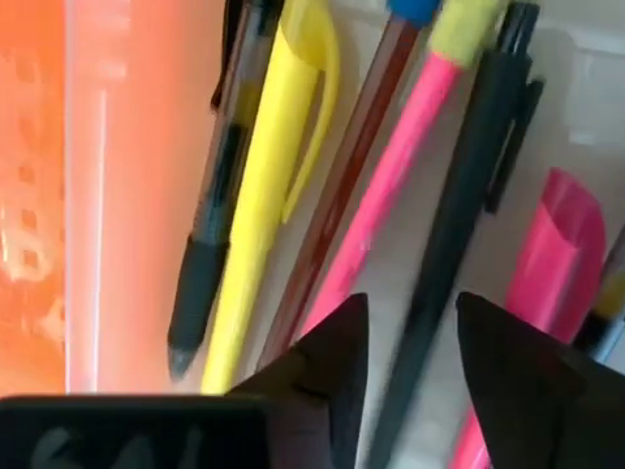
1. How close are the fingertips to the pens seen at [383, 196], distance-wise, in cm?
About 3.1 cm.
